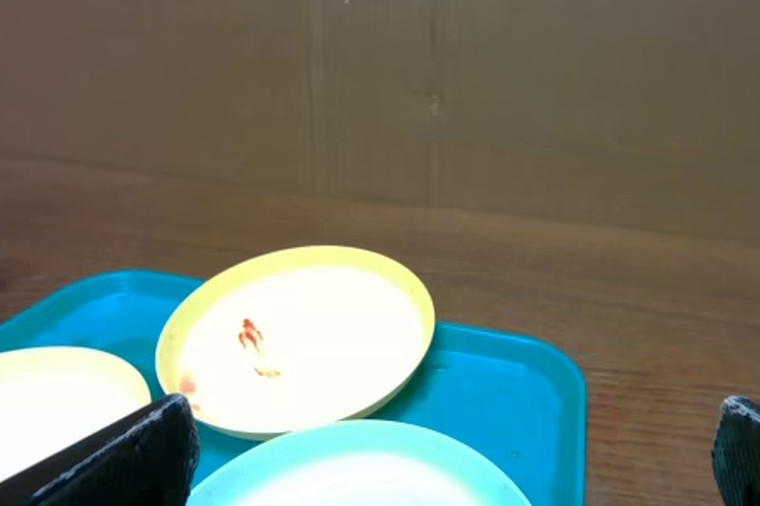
The plate @ (x=354, y=473): does the gripper go up or down in its camera picture to point straight at it? Reply in plain English. -> Direction: down.
Lateral offset direction of the plate @ (x=354, y=473) relative to the TCP: left or right? Reply in plain English. -> For the plate @ (x=354, y=473), it's left.
